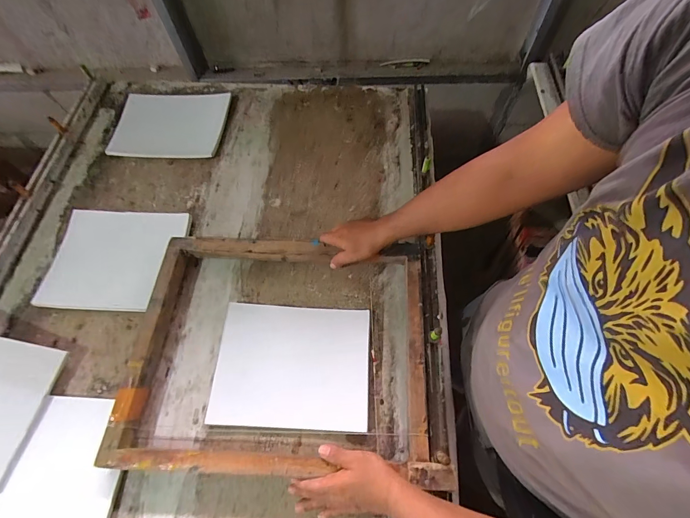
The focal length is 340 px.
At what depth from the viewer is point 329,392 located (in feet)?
1.944

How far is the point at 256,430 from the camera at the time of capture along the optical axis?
566 millimetres

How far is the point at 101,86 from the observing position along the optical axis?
894 mm

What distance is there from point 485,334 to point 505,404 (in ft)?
0.318

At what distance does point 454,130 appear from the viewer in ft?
4.539

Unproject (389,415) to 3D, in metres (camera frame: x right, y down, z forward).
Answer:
(0.077, 0.266, 0.571)

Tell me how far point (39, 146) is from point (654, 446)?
6.601ft

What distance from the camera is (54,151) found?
79.7cm

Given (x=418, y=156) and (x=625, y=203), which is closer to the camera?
(x=625, y=203)

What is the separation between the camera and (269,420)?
571 millimetres

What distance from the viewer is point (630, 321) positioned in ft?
0.748

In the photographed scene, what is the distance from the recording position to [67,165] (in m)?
0.810

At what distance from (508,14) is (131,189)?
1222mm

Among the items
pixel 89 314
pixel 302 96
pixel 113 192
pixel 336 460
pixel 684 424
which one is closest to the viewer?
pixel 684 424

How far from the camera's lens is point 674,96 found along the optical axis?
0.207 meters

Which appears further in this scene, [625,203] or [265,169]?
[265,169]

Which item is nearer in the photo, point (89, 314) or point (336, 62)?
point (89, 314)

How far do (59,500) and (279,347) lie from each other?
1.260 ft

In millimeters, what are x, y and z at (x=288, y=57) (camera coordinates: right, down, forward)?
(-193, -693, 1175)

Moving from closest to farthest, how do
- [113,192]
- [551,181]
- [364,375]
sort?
1. [551,181]
2. [364,375]
3. [113,192]

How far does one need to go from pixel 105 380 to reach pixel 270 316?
0.307m

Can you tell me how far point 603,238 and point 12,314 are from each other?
3.048ft

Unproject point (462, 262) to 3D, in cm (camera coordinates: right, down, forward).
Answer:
(59.7, 1.6, 168.3)
